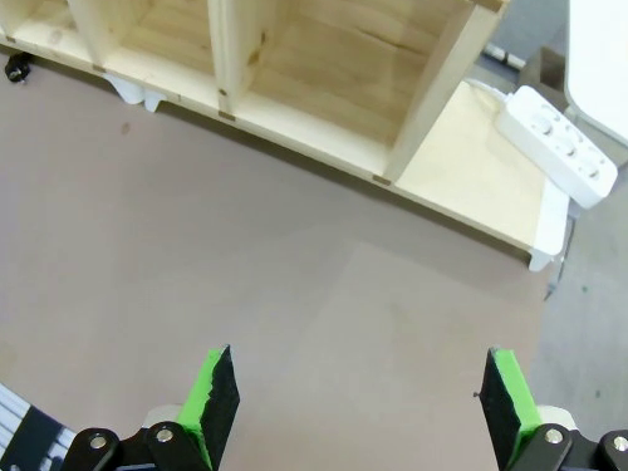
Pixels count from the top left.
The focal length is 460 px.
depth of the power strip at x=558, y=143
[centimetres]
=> 51.8 cm.
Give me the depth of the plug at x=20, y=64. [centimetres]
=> 55.2 cm.
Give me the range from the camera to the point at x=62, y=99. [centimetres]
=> 55.5 cm.
